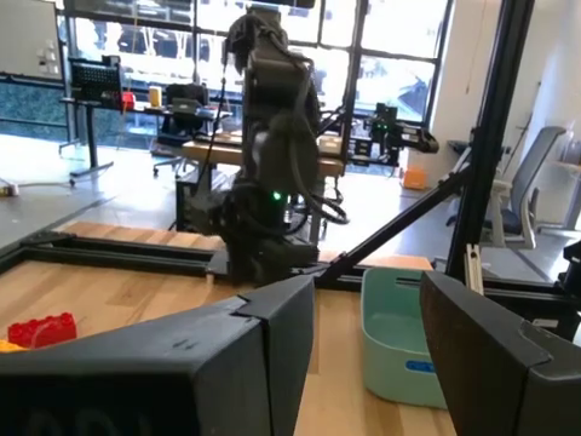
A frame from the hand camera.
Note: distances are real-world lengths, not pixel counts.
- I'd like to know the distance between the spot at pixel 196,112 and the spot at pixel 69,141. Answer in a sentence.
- The segment joining the spot at pixel 196,112 and the spot at pixel 69,141 has a length of 1.72 metres.
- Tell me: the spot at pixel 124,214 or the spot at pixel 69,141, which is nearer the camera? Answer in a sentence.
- Of the spot at pixel 124,214 and the spot at pixel 69,141, the shallower in depth is the spot at pixel 124,214.
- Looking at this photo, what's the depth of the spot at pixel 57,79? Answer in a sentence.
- Along the camera's viewing axis, the spot at pixel 57,79 is 4.34 metres out.
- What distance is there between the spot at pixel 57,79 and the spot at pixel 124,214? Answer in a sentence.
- Taking depth into account, the spot at pixel 57,79 and the spot at pixel 124,214 are 2.16 metres apart.
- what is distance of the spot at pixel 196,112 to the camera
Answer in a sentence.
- The estimated depth of the spot at pixel 196,112 from the camera is 3.71 metres.
